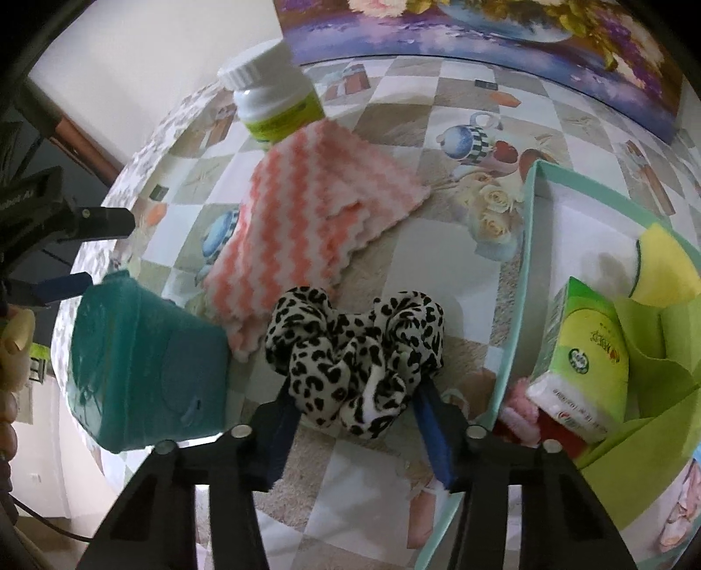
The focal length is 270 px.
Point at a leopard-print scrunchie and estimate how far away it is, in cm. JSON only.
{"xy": [355, 346], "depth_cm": 10.3}
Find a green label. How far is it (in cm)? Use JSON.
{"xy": [287, 121], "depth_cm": 14.6}
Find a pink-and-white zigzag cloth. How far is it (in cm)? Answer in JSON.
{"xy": [316, 210], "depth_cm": 14.9}
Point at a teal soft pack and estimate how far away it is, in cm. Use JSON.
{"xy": [145, 364], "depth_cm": 8.6}
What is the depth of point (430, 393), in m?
0.10
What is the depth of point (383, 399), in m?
0.09
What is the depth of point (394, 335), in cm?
10.6
